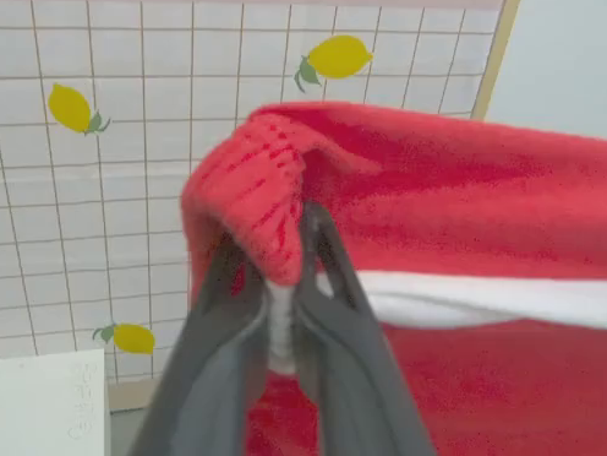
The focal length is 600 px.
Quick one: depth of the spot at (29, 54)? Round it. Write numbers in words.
Fifty-four centimetres
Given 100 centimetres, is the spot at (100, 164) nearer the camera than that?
Yep
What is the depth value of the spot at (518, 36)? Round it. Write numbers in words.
Ninety-one centimetres
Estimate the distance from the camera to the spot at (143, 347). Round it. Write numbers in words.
Eighty-three centimetres
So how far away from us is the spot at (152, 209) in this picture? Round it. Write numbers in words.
Sixty-nine centimetres
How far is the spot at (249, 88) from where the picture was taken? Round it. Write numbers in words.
Sixty-three centimetres
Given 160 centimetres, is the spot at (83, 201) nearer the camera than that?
Yep
